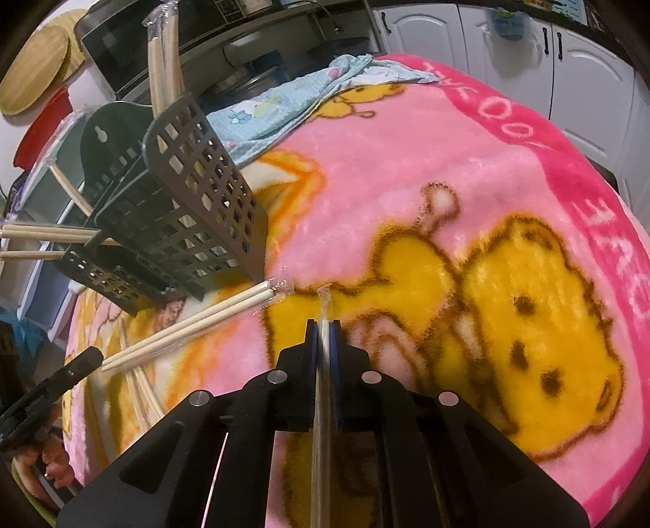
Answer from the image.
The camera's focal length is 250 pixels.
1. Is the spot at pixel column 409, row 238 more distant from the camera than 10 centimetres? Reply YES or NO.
YES
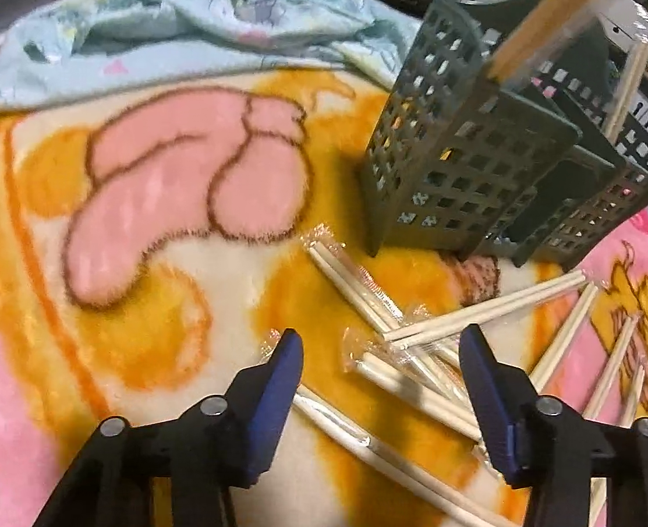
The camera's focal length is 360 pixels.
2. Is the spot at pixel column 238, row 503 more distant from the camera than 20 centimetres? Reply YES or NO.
NO
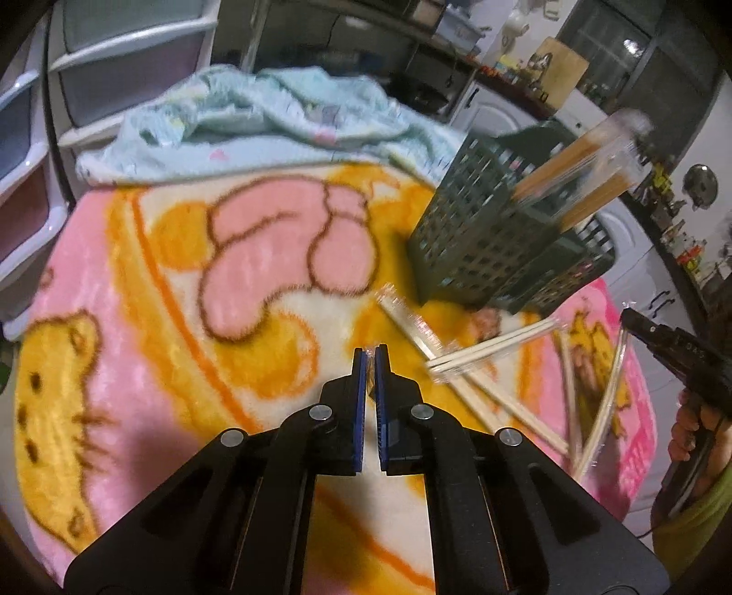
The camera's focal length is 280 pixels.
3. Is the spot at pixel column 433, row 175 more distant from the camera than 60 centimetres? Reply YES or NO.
NO
